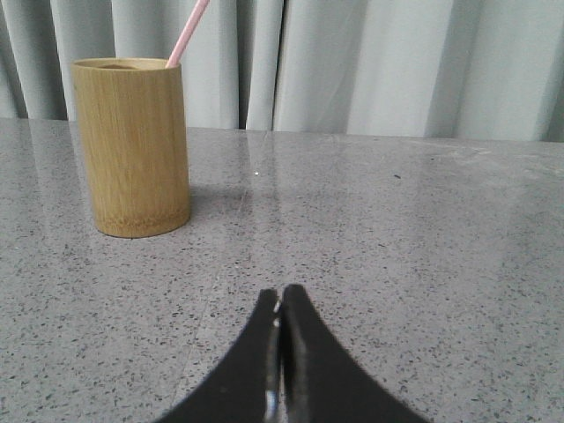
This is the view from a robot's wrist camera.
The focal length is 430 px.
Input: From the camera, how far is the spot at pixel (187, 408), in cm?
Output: around 6.4 cm
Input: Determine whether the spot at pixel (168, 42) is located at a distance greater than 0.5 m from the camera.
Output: yep
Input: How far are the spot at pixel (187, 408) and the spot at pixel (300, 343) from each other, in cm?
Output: around 2.7 cm
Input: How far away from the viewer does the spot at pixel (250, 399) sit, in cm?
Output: around 6.6 cm
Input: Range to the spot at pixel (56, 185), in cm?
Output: around 44.2 cm
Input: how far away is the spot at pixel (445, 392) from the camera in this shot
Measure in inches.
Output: around 8.4 in
